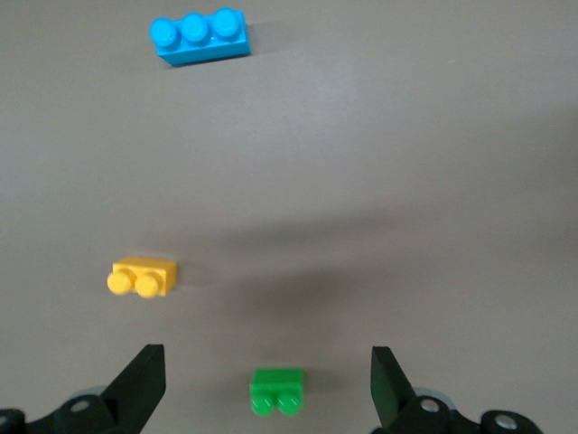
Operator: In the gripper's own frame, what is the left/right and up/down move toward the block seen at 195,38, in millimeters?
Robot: It's 87 millimeters left and 229 millimeters up.
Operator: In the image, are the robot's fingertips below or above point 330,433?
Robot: In the image, the robot's fingertips are above point 330,433.
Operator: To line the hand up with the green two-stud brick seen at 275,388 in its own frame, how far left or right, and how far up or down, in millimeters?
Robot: You'd move 10 millimeters left and 165 millimeters down.
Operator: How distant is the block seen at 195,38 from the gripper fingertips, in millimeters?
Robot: Approximately 321 millimeters.
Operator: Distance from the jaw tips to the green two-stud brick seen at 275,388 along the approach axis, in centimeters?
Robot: It's 25.0 centimeters.
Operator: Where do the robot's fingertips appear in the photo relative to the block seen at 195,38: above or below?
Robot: In the photo, the robot's fingertips are below the block seen at 195,38.
